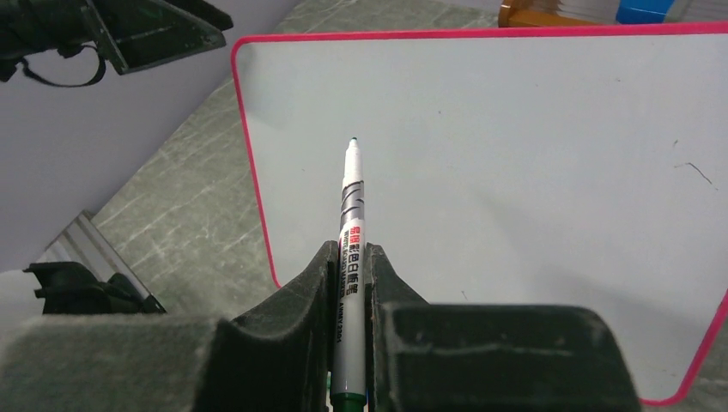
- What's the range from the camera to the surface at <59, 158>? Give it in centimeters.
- 63.1 centimeters.
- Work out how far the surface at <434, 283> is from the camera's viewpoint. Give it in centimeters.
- 33.4 centimeters.
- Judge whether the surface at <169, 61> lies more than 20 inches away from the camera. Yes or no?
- No.
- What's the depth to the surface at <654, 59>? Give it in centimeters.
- 21.5 centimeters.
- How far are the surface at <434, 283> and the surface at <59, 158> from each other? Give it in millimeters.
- 679 millimeters.
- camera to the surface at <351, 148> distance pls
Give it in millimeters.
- 180 millimeters.
